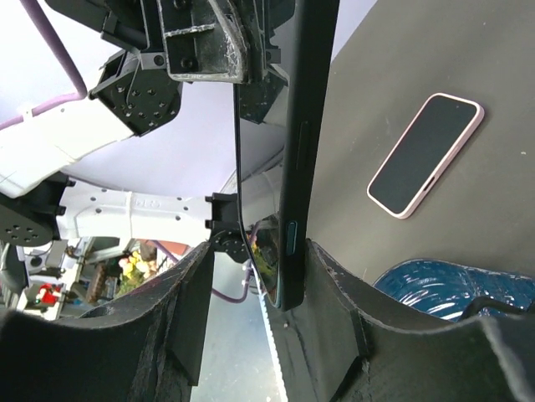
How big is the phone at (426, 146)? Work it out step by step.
Real span: about 15.1 cm
Edges: (382, 207), (462, 99)
Span in the image = sqrt((462 - 382)^2 + (207 - 99)^2) = 134 px
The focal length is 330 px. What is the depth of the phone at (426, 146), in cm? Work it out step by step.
Depth = focal length * real span / span in the image = 330 * 15.1 / 134 = 37.2 cm
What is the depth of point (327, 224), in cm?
50.2
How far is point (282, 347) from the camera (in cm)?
48.6
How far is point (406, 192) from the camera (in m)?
0.388
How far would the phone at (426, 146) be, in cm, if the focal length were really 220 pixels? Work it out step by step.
Depth = focal length * real span / span in the image = 220 * 15.1 / 134 = 24.8 cm
